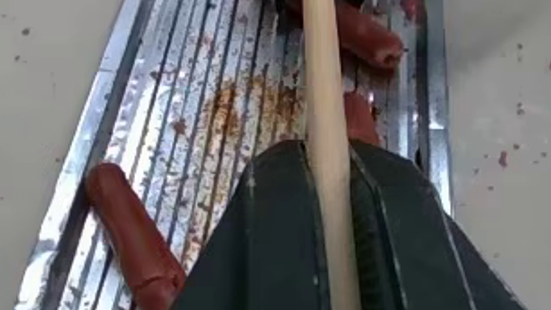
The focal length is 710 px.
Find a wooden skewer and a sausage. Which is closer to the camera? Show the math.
Wooden skewer: pixel (329, 151), depth: about 8.7 cm
Sausage: pixel (153, 275), depth: about 22.6 cm
Compare the depths: 8.7 < 22.6
Closer: wooden skewer
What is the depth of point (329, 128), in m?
0.09
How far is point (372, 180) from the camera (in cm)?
8.0
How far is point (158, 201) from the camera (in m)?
0.26
